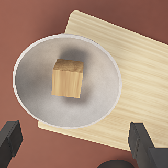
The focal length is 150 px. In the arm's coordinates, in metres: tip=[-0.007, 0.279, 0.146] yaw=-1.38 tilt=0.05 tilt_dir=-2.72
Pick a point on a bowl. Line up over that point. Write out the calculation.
Bowl: at (93, 87)
Going straight down, the gripper lands at: (77, 92)
Offset right in the picture ≈ 0.022 m
Offset up in the picture ≈ -0.011 m, ignoring height (the point only appears above the landing spot because of the viewpoint)
Picture right, in the arm's axes = (cos(yaw), sin(yaw)) = (cos(-1.38), sin(-1.38)) = (0.190, -0.982)
Picture up, in the arm's axes = (-sin(yaw), cos(yaw)) = (0.982, 0.190)
Move = offset right × picture right + offset up × picture up = 0.022 × (0.190, -0.982) + (-0.011) × (0.982, 0.190) = (-0.007, -0.024) m
Goal = tip + move = (-0.007, 0.279) + (-0.007, -0.024) = (-0.014, 0.255) m
Length of the move = √((-0.007)² + (-0.024)²) = 0.025 m
Lined up already (within 0.02 m)? 0.025 ≥ 0.02, so no
